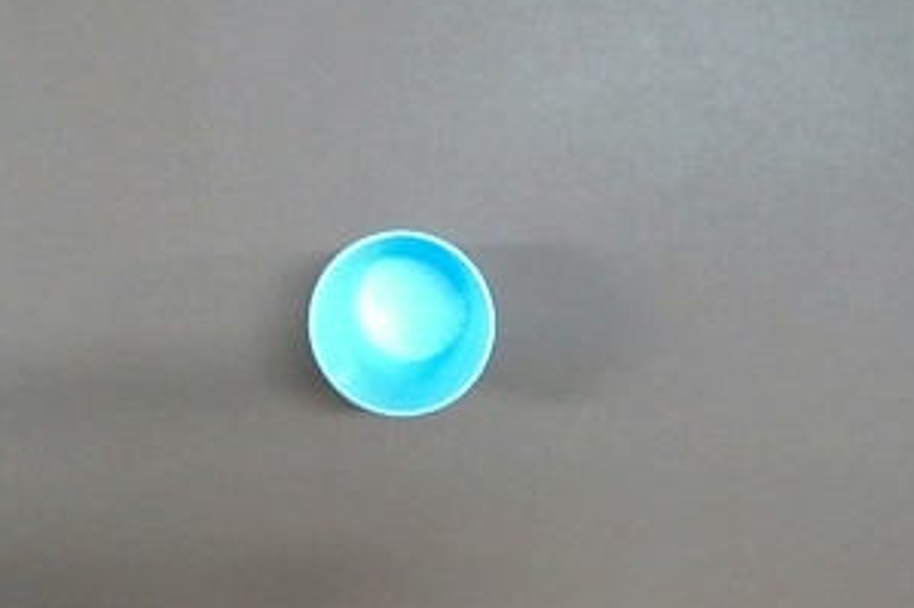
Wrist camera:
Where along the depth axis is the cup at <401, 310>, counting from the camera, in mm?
Approximately 560 millimetres.
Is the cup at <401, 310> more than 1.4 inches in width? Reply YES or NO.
YES
